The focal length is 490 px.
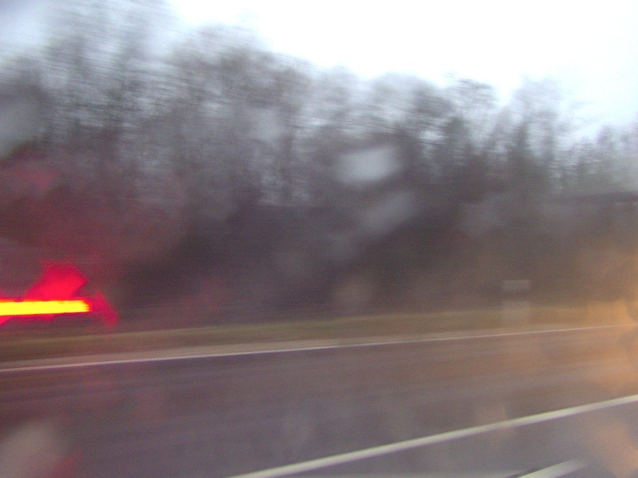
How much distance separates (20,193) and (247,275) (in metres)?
6.88

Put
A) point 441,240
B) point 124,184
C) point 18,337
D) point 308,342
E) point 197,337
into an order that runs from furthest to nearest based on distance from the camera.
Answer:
point 441,240 > point 124,184 > point 197,337 > point 308,342 > point 18,337

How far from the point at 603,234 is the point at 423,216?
24.8 ft

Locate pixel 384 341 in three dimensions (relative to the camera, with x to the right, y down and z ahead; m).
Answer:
(1.19, 1.82, 9.11)

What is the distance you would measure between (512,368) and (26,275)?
1093cm

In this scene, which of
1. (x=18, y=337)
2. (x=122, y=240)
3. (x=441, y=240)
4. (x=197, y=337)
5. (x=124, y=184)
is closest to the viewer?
(x=18, y=337)

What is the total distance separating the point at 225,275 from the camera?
14876 mm

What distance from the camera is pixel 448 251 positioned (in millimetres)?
22094

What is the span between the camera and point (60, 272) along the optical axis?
3843 mm

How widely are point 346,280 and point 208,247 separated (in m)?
4.71

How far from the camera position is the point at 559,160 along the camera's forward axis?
86.5ft

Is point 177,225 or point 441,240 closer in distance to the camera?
point 177,225

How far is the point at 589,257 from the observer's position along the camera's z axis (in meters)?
22.3

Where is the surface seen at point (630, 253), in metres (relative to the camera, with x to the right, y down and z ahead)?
(13.74, 0.62, 22.80)

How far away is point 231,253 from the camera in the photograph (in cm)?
1607

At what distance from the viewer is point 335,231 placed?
21193 mm

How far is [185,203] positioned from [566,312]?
1214 cm

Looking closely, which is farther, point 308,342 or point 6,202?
point 6,202

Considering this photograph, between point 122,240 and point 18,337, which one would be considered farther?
point 122,240

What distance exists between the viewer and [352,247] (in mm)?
18946

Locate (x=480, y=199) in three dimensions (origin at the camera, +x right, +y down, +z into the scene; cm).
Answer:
(775, -183, 2444)

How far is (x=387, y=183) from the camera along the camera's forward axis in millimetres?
18405

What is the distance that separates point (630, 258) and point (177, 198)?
19.8 m
